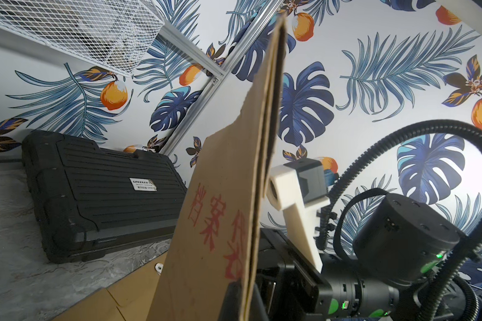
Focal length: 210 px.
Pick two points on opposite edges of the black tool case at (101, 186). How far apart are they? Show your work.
Real span ≈ 35.7 cm
Edges: (33, 202), (174, 169)
Span in pixels = √((174 - 33)² + (202 - 169)²) = 145 px
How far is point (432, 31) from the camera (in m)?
0.593
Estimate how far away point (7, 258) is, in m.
0.330
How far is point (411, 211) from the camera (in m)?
0.185
